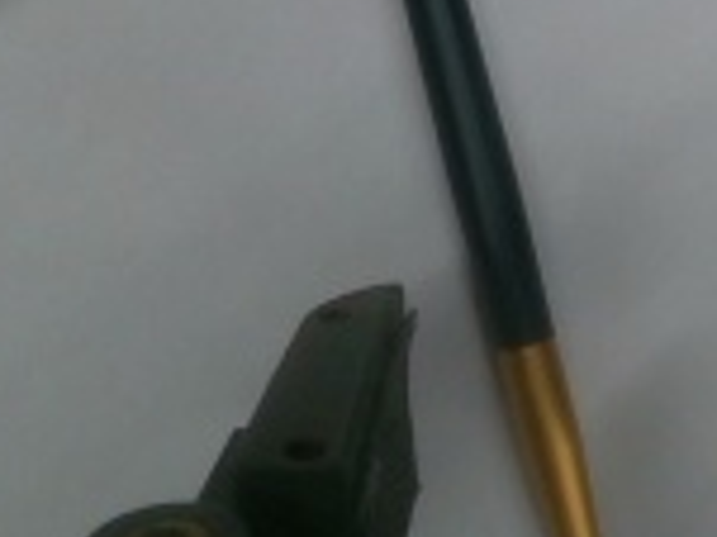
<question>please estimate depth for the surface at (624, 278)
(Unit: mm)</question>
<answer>129 mm</answer>
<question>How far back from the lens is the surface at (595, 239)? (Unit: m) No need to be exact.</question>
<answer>0.13 m</answer>
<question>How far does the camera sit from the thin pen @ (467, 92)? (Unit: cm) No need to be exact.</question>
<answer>12 cm</answer>
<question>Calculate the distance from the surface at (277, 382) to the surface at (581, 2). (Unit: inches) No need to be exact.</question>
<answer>3 in</answer>
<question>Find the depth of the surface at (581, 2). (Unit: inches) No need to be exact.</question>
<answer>5 in</answer>
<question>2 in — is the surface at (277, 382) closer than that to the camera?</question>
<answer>no</answer>
